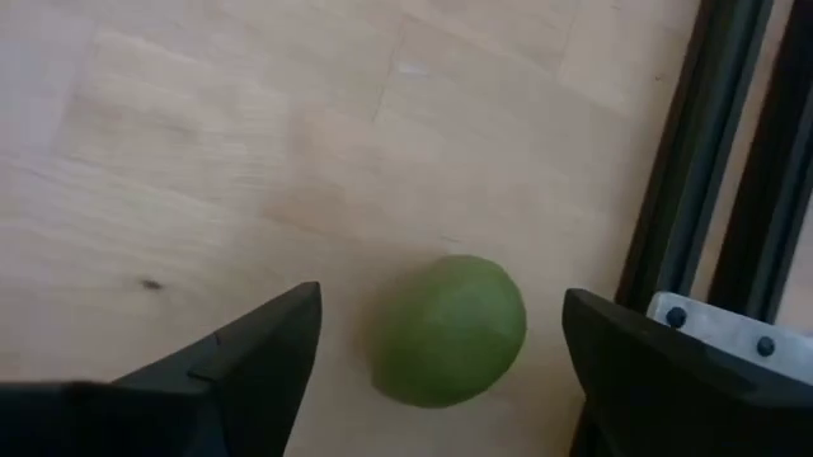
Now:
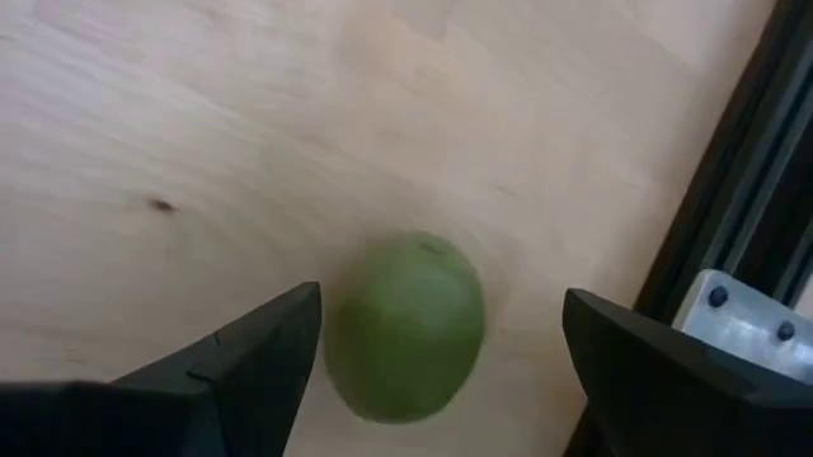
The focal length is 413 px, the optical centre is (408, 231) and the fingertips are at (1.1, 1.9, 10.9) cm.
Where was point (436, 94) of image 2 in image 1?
[380, 166]
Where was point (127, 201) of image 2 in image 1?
[120, 284]
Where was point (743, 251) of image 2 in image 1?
[700, 271]
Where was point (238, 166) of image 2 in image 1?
[216, 246]
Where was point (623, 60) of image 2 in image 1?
[548, 112]
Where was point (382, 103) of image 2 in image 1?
[335, 179]
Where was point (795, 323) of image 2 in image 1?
[775, 338]
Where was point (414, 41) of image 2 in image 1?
[354, 125]
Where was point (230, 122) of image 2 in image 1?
[206, 211]
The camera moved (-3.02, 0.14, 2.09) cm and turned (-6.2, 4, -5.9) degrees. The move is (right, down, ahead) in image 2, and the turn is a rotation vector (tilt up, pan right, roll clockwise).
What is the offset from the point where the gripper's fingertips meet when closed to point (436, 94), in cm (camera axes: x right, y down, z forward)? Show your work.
Match in image 1: (380, 166)
Lens distortion: small
Without the rotation = (380, 166) rotated by (6.2, -4, 5.9) degrees = (359, 115)
Disparity in x = 359 - 436 = -77 px
Pixels from centre = 359 - 408 = -49 px
Depth = (focal length * move right - pixels from centre * move ahead) / disparity = (413 * (-3.02) - (-49) * 2.09) / (-77) = (-1247.26 - (-102.41)) / (-77) = -1144.85 / (-77) = 14.9 cm
Right of the camera = (x - centre x) * depth / focal length = (436 - 408) * 14.9 / 413 = 1.0 cm
Down from the camera = (y - centre y) * depth / focal length = (94 - 231) * 14.9 / 413 = -4.9 cm
From the fingertips = (right, down, depth) - fingertips = (1.0, -4.9, 14.9) - (1.1, 1.9, 10.9) = (-0.1, -6.8, 4.0) cm
Between the fingers? no
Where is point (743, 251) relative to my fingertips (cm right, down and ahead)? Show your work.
Match in image 1: (700, 271)
Lens distortion: small
Without the rotation = (700, 271) rotated by (6.2, -4, 5.9) degrees = (654, 252)
Disparity in x = 654 - 743 = -89 px
Pixels from centre = 654 - 408 = 246 px
Depth = (focal length * move right - pixels from centre * move ahead) / disparity = (413 * (-3.02) - 246 * 2.09) / (-89) = (-1247.26 - 514.14) / (-89) = -1761.4 / (-89) = 19.8 cm
Right of the camera ≈ 16.3 cm
Down from the camera ≈ 1.0 cm
From the fingertips = (right, down, depth) - fingertips = (16.3, 1.0, 19.8) - (1.1, 1.9, 10.9) = (15.2, -0.9, 8.9) cm
Between the fingers? no
